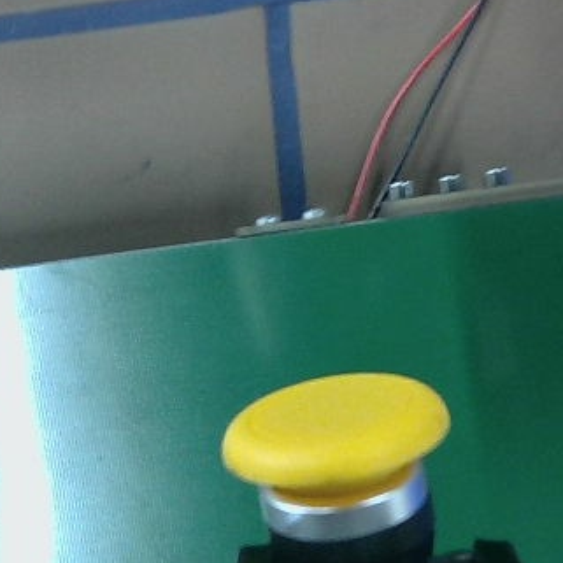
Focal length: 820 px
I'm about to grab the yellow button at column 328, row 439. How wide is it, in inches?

1.7 inches or so.

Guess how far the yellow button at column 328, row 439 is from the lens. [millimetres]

Somewhere near 155 millimetres.

